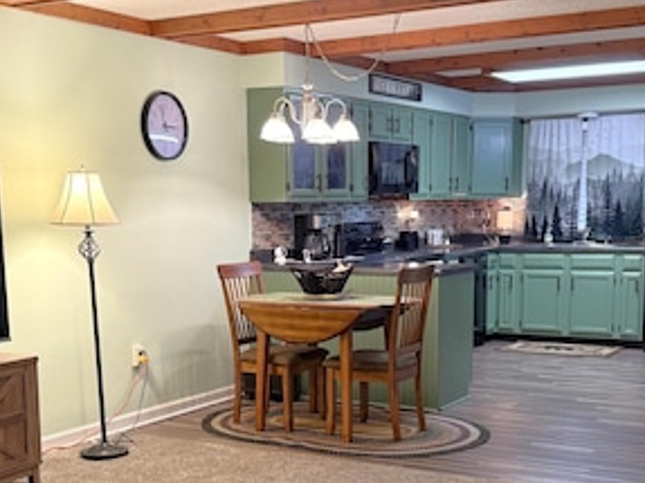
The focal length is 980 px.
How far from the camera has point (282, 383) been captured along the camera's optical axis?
6008mm

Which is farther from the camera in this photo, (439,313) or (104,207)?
(439,313)

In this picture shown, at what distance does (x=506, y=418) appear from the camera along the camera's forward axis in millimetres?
5771

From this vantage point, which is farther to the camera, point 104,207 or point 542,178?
point 542,178

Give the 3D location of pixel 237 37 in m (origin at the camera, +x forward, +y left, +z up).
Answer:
(6.61, 0.56, 1.33)

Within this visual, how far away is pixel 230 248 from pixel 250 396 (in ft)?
3.34

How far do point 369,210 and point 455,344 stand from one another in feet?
8.45

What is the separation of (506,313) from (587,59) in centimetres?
260

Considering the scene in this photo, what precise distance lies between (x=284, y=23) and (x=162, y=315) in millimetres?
1875

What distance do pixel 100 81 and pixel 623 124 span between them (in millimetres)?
5555

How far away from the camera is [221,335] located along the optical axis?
257 inches

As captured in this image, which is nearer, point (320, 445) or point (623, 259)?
point (320, 445)

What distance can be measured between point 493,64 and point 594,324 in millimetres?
2593

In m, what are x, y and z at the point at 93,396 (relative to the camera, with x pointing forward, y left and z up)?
(5.47, 1.30, -0.88)

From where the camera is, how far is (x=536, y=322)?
9.00 m

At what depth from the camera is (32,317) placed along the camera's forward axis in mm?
5095

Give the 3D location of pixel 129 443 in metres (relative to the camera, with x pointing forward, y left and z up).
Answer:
(5.26, 1.06, -1.11)

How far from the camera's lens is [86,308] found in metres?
5.43

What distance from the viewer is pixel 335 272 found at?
5590 mm

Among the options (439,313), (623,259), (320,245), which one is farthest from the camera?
(623,259)

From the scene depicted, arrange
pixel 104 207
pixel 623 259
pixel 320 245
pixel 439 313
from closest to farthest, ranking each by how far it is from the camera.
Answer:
pixel 104 207, pixel 439 313, pixel 320 245, pixel 623 259

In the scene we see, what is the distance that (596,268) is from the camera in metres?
8.71

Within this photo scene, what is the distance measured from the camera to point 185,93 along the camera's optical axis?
626 centimetres
